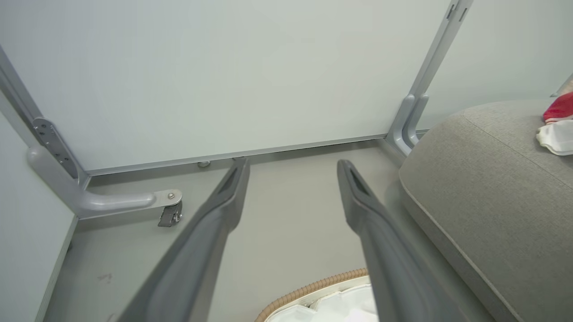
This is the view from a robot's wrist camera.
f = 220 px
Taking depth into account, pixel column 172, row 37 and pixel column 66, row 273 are 52.7 cm apart.
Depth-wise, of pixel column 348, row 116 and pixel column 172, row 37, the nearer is pixel column 172, row 37.
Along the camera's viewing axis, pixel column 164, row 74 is 43.9 cm out.
